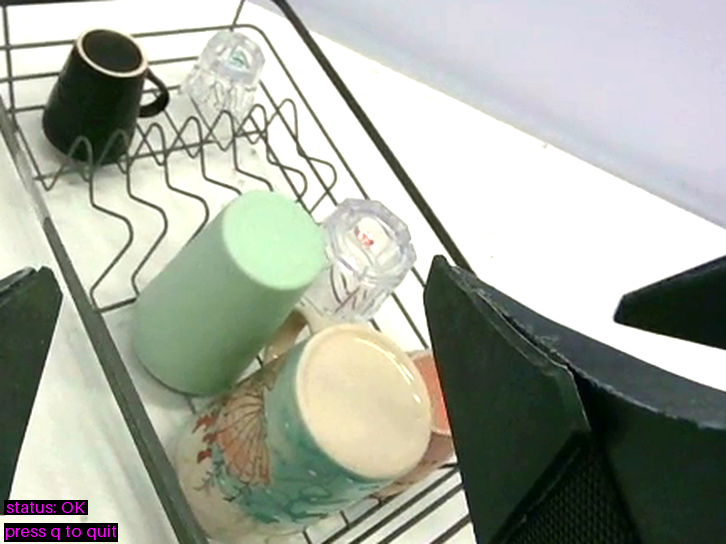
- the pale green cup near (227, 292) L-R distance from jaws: Left: 1.3 cm
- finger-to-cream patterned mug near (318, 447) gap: 15.3 cm
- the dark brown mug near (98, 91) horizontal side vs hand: Left
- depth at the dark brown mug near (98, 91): 42.7 cm
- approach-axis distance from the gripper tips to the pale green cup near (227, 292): 10.9 cm
